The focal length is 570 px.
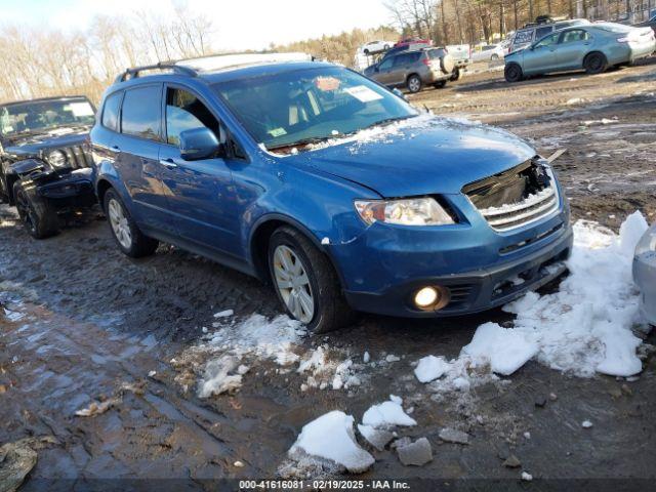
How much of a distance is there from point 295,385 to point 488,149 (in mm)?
1879

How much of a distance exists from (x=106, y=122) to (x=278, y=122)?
272cm

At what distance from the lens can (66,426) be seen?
330 centimetres

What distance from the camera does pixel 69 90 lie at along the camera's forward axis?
1789 inches

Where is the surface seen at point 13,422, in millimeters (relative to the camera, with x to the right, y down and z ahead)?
(-1901, 1070, 3443)

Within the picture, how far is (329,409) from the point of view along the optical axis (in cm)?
303

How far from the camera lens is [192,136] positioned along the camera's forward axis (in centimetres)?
387

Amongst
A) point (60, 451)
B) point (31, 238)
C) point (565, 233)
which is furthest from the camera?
point (31, 238)

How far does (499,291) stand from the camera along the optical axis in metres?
3.31

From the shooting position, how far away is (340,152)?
3.66 meters

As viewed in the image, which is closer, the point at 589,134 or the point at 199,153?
the point at 199,153

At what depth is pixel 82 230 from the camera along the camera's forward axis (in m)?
8.18

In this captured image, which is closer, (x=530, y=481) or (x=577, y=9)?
(x=530, y=481)

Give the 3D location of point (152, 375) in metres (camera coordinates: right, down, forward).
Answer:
(-1.14, 0.84, 3.68)

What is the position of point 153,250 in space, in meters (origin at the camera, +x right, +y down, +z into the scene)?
(-1.92, 0.05, 6.25)

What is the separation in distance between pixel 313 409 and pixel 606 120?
8.50m

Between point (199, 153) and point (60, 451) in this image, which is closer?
point (60, 451)

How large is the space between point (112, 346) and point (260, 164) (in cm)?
180

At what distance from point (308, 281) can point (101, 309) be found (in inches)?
94.1

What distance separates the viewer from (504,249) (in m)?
3.21

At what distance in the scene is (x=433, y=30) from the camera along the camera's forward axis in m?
54.7

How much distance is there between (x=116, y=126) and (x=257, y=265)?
8.70ft

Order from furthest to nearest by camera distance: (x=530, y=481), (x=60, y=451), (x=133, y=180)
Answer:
(x=133, y=180), (x=60, y=451), (x=530, y=481)
